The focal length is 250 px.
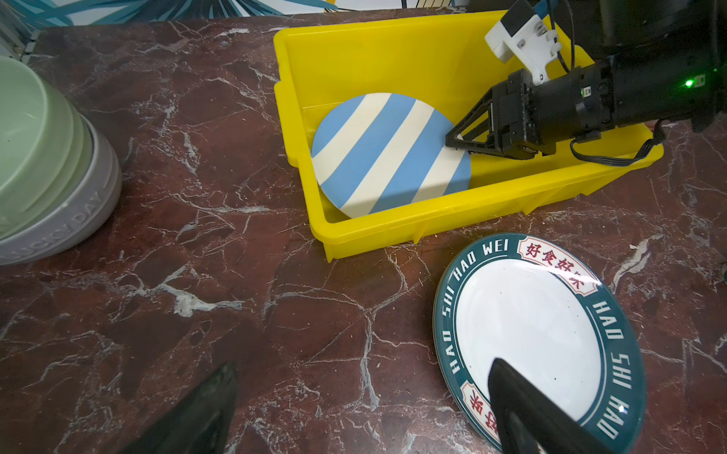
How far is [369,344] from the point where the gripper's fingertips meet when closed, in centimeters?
17.5

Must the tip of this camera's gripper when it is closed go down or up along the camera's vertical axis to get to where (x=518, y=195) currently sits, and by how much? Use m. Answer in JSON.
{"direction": "up", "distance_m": 0.077}

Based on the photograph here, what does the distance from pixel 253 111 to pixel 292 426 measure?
360 mm

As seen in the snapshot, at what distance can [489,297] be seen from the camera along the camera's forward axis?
0.279 metres

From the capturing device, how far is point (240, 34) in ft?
1.407

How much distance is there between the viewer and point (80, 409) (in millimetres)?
219

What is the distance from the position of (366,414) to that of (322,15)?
0.582m

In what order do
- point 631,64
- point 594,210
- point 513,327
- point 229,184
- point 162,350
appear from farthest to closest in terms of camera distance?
point 594,210 → point 229,184 → point 513,327 → point 162,350 → point 631,64

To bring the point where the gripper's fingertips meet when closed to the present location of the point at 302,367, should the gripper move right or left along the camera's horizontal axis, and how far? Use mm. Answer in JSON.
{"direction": "left", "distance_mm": 57}

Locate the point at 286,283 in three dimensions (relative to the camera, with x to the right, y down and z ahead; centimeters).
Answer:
(-8.2, 5.8, 27.4)

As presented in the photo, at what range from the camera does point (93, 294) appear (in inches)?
10.05

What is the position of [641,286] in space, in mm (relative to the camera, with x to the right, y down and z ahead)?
(340, 69, 310)

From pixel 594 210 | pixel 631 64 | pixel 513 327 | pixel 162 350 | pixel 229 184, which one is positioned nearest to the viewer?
pixel 631 64

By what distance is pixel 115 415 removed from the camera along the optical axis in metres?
0.219

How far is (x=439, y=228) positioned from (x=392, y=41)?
227mm

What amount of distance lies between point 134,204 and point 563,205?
1.777ft

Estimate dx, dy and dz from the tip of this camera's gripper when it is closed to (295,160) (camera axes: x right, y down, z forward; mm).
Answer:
(-58, -104, 127)

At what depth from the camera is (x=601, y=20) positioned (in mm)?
200

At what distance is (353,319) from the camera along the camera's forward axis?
26.6 centimetres

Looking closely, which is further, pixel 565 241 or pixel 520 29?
pixel 565 241

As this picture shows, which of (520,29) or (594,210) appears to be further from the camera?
(594,210)

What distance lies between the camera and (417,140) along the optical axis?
1.115ft

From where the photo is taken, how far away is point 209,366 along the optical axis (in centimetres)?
23.9

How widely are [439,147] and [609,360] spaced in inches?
11.00

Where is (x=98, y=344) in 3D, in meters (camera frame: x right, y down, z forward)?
(-0.249, 0.104, 0.239)

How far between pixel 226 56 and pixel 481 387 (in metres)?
0.540

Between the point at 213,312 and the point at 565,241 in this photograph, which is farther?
the point at 565,241
